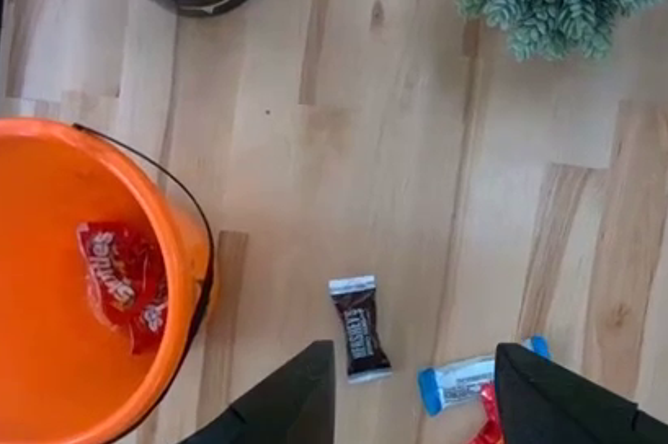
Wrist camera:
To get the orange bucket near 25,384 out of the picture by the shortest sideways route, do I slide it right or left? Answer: left
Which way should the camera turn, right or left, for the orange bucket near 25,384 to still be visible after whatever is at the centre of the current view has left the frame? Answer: left
